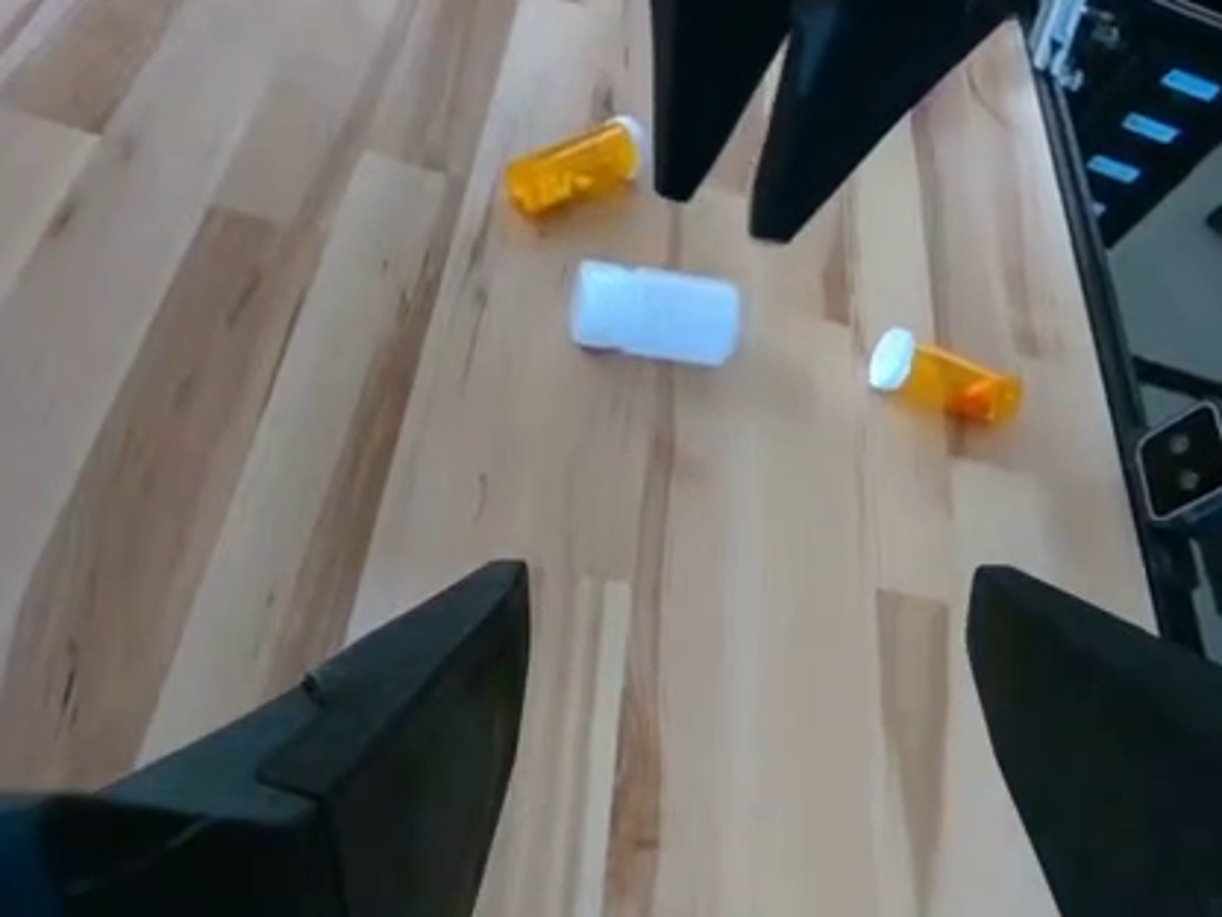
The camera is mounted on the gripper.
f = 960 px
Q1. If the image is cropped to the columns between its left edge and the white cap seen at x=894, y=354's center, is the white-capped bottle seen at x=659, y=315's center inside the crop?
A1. yes

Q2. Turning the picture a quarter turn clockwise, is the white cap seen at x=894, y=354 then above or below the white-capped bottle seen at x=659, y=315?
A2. below

